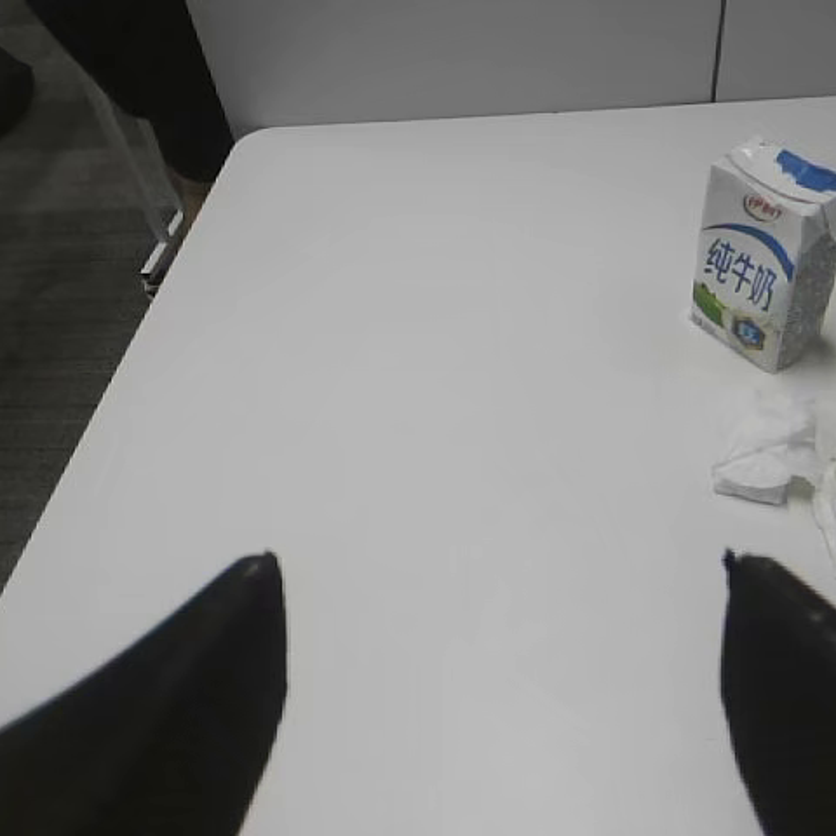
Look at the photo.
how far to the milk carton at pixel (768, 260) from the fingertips 14.8 inches
